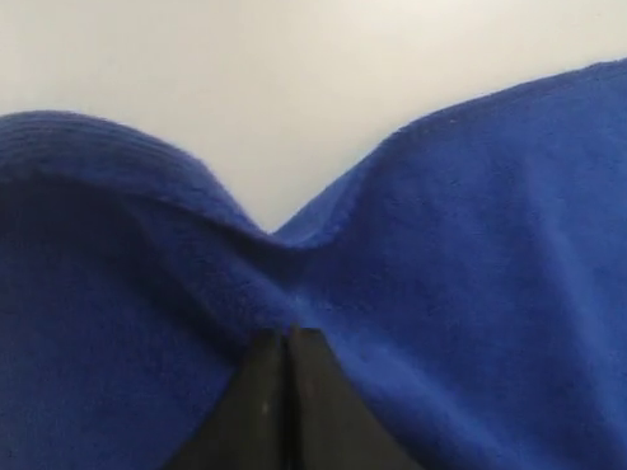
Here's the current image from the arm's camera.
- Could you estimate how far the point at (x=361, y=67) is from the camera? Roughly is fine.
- 8 inches.
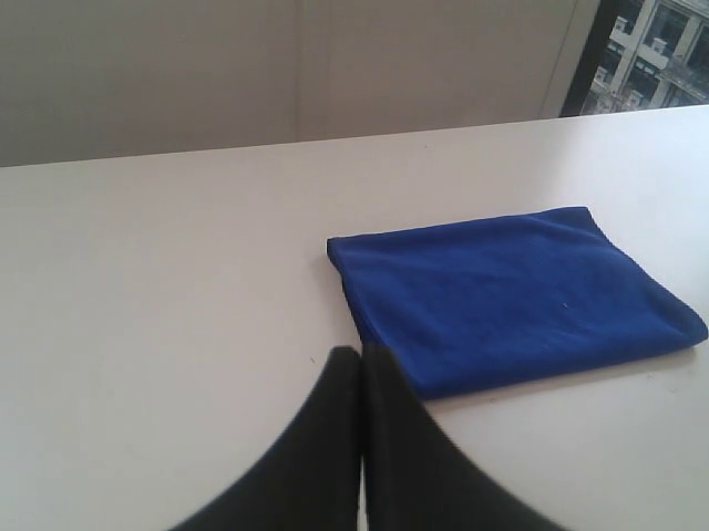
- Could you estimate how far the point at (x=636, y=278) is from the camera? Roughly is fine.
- 21 inches.
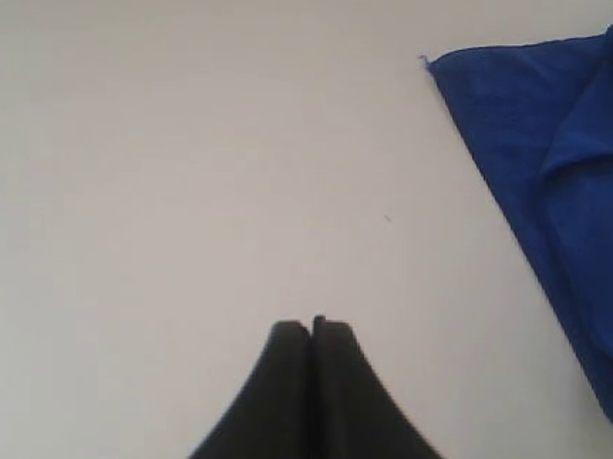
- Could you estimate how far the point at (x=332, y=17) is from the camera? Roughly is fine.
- 23 inches.
